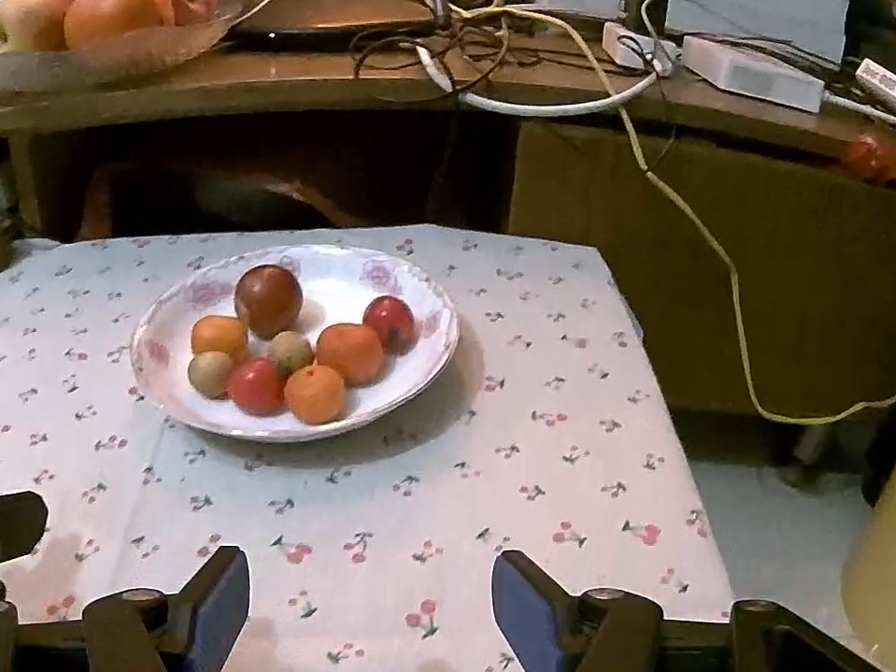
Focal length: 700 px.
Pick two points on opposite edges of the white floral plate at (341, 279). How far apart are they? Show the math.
True size ~ 17.4 cm
Opposite edges: (133, 368), (457, 319)
Size in the image = sqrt((457 - 133)**2 + (368 - 319)**2) = 328 px
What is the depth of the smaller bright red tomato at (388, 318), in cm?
38.5
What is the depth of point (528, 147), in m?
0.47
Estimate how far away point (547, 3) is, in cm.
67.7
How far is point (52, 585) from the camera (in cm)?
27.5
